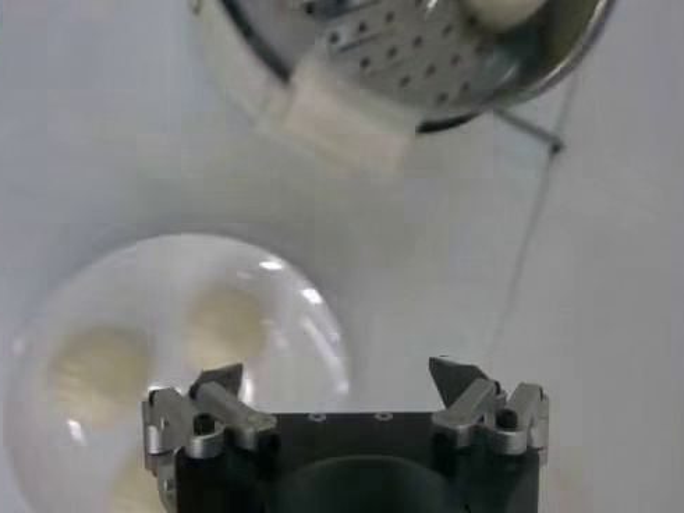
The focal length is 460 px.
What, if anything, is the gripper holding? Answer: Nothing
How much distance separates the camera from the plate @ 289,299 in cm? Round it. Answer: It's 45 centimeters away.
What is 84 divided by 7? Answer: 84 divided by 7 is 12.
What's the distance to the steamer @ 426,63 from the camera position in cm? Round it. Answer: The depth is 35 centimeters.
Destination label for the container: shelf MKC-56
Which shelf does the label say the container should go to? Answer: The container should go to shelf MKC-56.
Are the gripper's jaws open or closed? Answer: The gripper's jaws are open.
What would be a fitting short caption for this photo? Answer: Robot gripper above a kitchen-style tabletop
